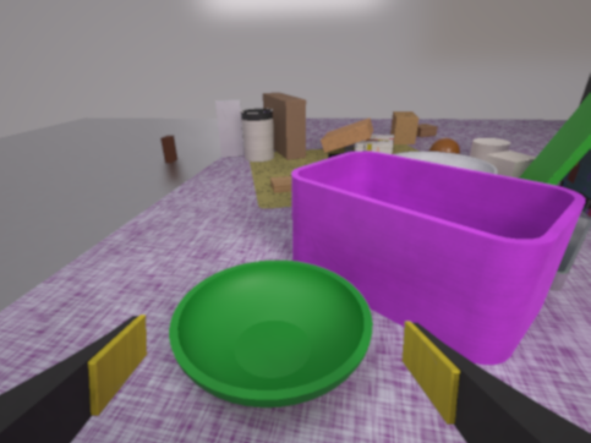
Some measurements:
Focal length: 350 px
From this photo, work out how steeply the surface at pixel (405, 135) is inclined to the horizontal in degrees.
90
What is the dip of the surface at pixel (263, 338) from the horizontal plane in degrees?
0
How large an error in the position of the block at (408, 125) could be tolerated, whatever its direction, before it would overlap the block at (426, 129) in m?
0.01
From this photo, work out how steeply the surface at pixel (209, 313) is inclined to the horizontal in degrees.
40
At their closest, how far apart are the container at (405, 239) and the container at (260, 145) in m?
0.27
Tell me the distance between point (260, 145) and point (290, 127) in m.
0.06
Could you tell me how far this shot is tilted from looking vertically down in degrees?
65
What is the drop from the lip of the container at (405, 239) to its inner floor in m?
0.07
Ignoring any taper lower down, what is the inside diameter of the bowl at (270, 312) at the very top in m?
0.10
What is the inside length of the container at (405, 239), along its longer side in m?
0.16
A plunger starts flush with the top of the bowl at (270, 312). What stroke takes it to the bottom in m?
0.03
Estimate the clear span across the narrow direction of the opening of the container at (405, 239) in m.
0.09
